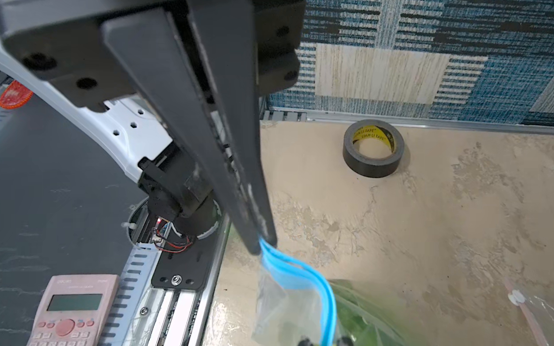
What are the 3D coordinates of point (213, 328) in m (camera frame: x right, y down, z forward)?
(-0.078, 0.185, 0.385)

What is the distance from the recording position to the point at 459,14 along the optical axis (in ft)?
1.58

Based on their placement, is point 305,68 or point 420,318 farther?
point 305,68

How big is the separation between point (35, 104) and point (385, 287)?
734 mm

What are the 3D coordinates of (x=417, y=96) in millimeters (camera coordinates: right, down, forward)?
(300, -153, 608)

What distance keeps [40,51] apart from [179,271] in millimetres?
359

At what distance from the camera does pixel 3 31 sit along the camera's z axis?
0.350 ft

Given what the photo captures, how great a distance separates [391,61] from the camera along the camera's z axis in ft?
1.86

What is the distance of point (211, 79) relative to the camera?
0.371 ft

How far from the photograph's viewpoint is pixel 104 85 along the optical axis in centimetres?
13.8

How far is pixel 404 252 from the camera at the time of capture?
0.41m

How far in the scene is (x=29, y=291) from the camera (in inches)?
17.36

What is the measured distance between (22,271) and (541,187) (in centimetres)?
81.1

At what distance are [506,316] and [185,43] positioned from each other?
1.518ft

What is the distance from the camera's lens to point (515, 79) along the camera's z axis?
0.54m

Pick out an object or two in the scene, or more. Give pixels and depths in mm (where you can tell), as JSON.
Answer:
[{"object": "tape roll", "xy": [375, 148], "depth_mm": 538}, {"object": "blue zip strip", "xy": [299, 271]}, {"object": "chinese cabbages", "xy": [383, 344]}]

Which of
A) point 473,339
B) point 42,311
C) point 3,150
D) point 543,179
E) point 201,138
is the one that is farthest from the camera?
point 3,150

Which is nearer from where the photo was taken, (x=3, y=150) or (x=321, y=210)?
(x=321, y=210)
